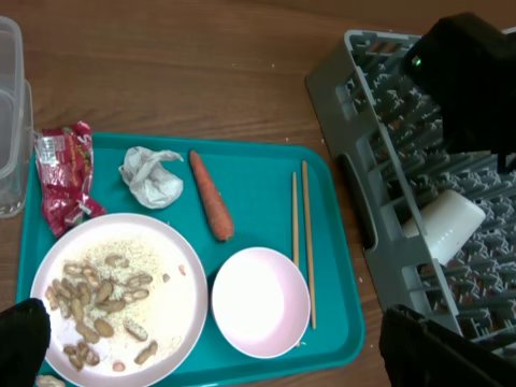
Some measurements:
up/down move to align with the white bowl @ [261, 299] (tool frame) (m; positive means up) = -0.23
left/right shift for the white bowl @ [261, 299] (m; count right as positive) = +0.06
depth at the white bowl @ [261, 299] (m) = 0.43
